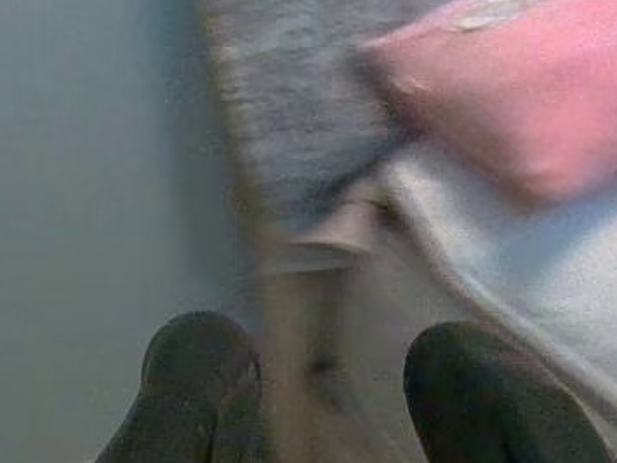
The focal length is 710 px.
The point at (482, 89) — depth?
A: 14.2 in B: 9.1 in C: 22.0 in

C

does the point at (292, 279) exceed 20 in in distance from the camera
A: Yes B: No

A

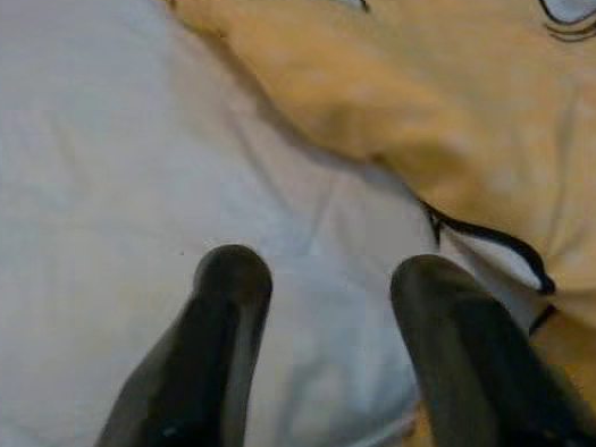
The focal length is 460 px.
The point at (67, 225) — depth?
A: 9.6 in B: 4.7 in C: 19.6 in

A

does the point at (459, 11) exceed 18 in in distance from the camera
A: Yes B: No

B

